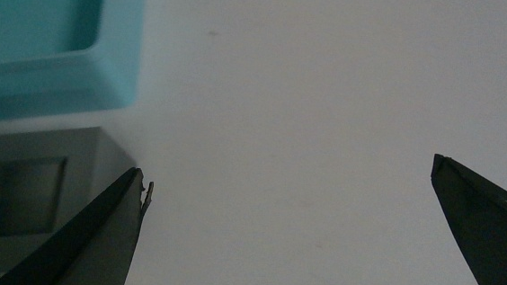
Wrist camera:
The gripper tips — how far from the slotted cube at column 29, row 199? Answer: About 21.9 cm.
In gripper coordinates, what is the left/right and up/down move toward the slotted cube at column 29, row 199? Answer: 15.7 cm to the left, 11.8 cm down.
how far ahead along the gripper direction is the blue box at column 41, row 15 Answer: About 33.7 cm.
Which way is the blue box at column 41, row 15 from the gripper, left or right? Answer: Left.
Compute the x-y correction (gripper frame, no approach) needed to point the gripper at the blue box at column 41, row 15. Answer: 25.2 cm to the left, 6.6 cm down.
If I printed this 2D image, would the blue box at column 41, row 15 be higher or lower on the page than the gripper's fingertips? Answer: Higher.
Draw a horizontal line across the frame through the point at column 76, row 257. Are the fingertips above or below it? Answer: Above.
